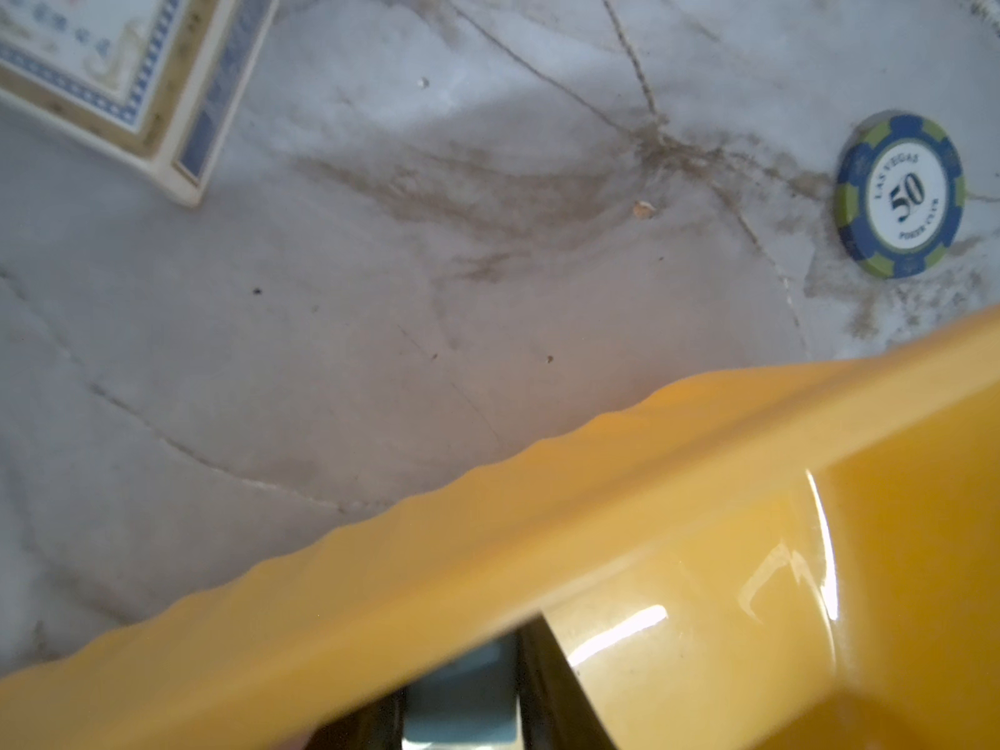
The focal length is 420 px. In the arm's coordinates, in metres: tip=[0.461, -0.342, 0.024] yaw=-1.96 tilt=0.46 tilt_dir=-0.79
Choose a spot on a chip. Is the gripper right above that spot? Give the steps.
Chip: pixel (901, 180)
Where the gripper would land: (459, 614)
Gap right in the picture: about 0.119 m
Gap up in the picture: about 0.100 m
Picture right, in the arm's axes = (cos(yaw), sin(yaw)) = (cos(-1.96), sin(-1.96)) = (-0.379, -0.925)
Picture up, in the arm's axes = (-sin(yaw), cos(yaw)) = (0.925, -0.379)
Move = gap right * picture right + gap up * picture up = 0.119 * (-0.379, -0.925) + 0.100 * (0.925, -0.379) = (0.047, -0.148) m
New position = tip + move = (0.461, -0.342) + (0.047, -0.148) = (0.508, -0.490) m
Length of the move = sqrt(0.047^2 + (-0.148)^2) = 0.155 m
Lined up (within 0.02 m)? 0.155 >= 0.02, so no
